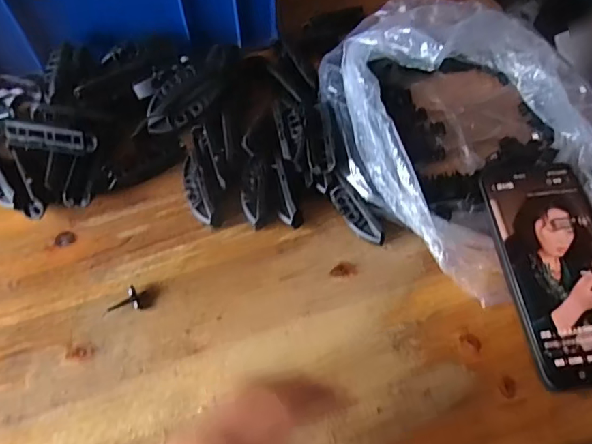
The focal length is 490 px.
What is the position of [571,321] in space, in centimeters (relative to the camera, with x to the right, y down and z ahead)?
(18.6, 6.7, 33.0)

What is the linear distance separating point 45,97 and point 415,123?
32.6cm

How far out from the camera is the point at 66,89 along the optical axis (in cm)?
43.4

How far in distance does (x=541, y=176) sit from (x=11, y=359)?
409 mm

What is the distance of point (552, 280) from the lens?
343 millimetres

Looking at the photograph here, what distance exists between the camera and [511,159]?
41.2 centimetres

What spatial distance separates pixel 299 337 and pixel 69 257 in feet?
0.62

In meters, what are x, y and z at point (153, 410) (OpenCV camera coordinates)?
(-0.092, 0.121, 0.320)

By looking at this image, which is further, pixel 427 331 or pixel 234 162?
pixel 234 162

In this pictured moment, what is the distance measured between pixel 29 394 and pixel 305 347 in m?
0.18

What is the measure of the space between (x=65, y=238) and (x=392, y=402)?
0.27m

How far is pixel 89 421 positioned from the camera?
1.037 ft

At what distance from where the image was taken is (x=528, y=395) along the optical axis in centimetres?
31.5

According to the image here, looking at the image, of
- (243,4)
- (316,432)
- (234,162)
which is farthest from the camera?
(243,4)

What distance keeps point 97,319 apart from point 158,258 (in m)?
0.06

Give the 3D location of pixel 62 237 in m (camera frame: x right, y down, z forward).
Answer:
(-0.184, 0.012, 0.392)

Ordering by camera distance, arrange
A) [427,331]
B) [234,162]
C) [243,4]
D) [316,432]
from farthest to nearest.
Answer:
[243,4]
[234,162]
[427,331]
[316,432]

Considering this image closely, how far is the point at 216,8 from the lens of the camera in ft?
1.54

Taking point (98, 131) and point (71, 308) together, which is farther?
point (98, 131)

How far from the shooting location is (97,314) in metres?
0.36

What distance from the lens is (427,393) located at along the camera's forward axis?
31.9cm

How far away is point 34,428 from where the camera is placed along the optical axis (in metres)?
0.31

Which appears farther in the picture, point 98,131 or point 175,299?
point 98,131
